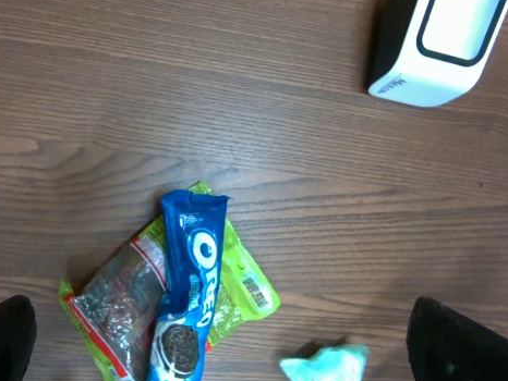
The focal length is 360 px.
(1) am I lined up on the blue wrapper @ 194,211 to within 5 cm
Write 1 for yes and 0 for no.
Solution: 0
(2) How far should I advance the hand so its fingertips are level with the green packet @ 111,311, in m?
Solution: around 0.148 m
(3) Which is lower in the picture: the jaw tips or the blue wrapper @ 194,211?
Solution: the jaw tips
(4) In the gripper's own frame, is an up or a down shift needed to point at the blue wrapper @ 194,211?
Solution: down
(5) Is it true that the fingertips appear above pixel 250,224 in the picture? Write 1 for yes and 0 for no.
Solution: 0
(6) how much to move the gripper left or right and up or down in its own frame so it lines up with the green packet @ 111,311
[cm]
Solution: left: 8.7 cm, down: 14.7 cm
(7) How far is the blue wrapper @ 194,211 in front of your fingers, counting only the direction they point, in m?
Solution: around 0.180 m
